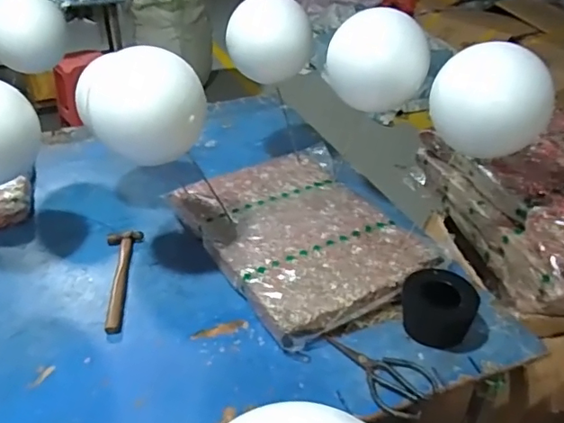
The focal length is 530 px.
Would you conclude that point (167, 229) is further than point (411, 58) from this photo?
Yes

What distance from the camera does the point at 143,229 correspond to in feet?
3.860

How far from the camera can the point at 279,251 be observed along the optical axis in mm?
991

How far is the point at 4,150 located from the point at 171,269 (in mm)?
392

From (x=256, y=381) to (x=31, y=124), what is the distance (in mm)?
644

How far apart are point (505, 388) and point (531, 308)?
0.831ft

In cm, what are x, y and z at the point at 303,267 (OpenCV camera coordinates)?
(3.8, 10.1, 95.4)

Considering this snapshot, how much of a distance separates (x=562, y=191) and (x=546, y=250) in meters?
0.164

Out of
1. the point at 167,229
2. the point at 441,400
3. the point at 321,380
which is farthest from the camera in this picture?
the point at 441,400

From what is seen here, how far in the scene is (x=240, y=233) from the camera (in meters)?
1.059

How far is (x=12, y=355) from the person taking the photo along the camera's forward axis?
0.873 meters

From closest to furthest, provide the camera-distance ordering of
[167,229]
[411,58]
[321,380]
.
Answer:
[321,380], [411,58], [167,229]

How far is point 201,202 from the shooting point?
3.748 feet

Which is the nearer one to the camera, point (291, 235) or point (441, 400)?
point (291, 235)

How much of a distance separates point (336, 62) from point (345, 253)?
1.274 feet

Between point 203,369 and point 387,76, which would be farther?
point 387,76

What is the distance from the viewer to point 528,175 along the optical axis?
42.87 inches

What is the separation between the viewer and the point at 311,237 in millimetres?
1036

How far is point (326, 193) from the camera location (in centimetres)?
118.7

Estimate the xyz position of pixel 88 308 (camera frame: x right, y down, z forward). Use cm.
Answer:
(-36.2, 18.1, 96.6)

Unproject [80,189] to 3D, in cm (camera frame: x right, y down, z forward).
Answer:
(-52.1, -5.7, 133.0)

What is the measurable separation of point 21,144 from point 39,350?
15.54 inches

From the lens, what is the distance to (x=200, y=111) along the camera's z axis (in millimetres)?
883
